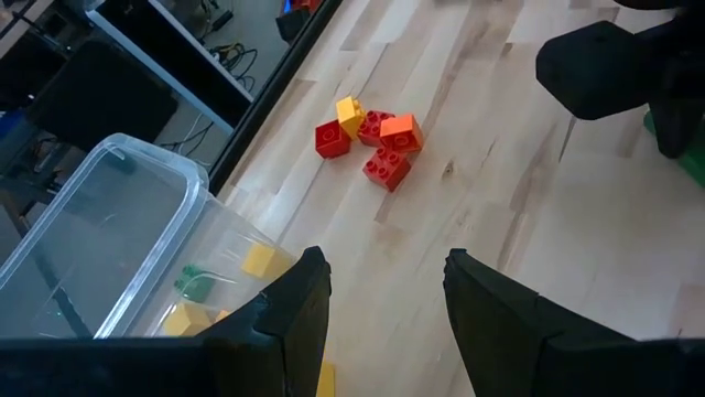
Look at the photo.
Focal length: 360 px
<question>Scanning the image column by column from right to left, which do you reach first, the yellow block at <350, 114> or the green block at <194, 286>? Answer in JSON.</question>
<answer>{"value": "the yellow block"}</answer>
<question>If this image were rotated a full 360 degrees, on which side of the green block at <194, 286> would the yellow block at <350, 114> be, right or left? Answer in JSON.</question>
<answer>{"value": "right"}</answer>
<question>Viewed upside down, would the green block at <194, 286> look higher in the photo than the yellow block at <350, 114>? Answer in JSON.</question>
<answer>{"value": "yes"}</answer>
